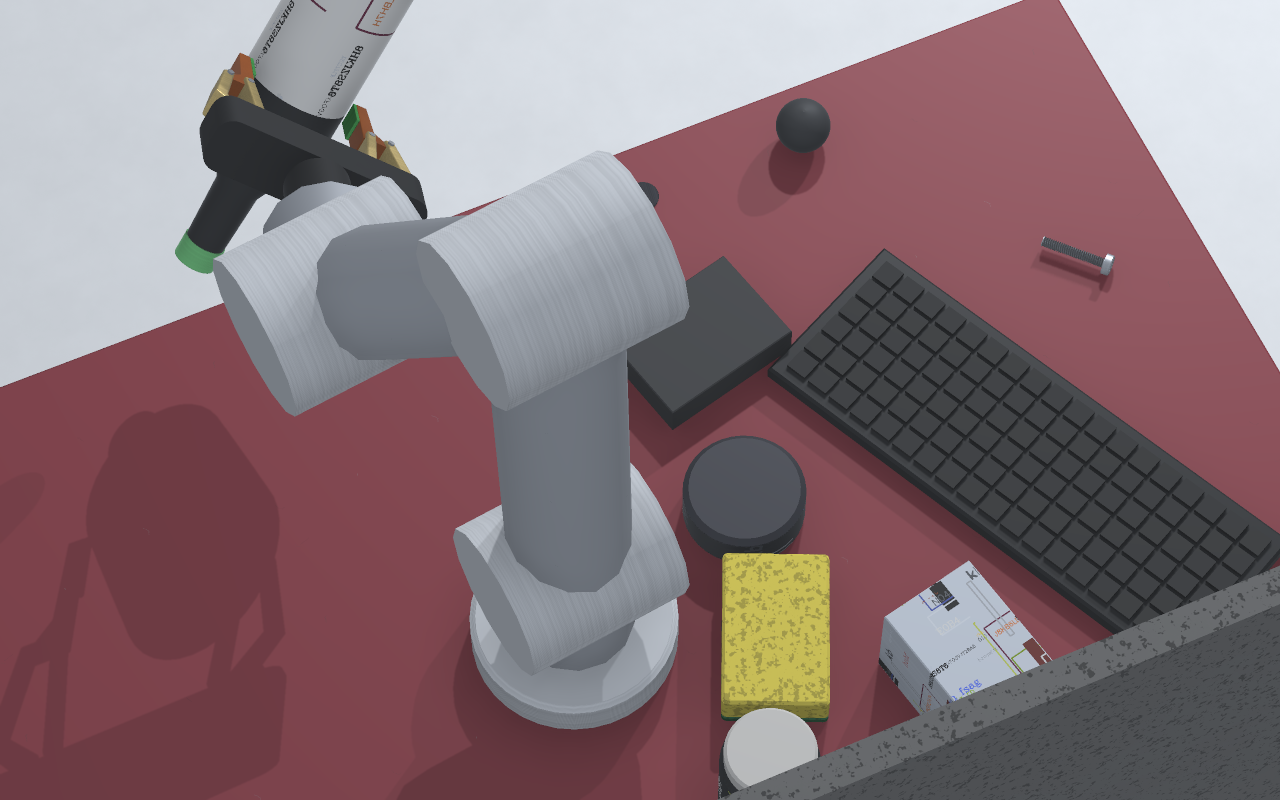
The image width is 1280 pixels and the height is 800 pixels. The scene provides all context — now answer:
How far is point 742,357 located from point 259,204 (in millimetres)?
1151

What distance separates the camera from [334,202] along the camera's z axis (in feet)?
7.282

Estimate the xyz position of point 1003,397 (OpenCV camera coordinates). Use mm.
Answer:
(254, -2, 2550)

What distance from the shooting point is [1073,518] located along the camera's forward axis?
8.220 feet

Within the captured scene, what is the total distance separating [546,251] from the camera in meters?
2.004

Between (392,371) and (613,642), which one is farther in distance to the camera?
(392,371)

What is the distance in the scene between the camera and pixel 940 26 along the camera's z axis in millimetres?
3691

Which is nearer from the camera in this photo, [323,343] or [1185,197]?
[323,343]

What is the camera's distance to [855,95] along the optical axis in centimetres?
268.4

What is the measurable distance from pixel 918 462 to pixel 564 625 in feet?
1.069

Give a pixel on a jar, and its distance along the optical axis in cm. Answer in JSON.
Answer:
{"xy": [763, 748], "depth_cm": 232.5}

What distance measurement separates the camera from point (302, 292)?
2170 millimetres

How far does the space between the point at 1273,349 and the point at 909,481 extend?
3.530 ft

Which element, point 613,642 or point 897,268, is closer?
point 613,642

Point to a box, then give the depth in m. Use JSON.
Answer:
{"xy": [707, 345], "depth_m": 2.556}

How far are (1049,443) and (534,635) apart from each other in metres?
0.425

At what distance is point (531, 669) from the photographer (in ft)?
7.722

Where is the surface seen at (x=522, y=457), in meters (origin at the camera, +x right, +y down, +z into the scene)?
(-0.070, 0.034, 2.174)

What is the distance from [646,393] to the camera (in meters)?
2.556
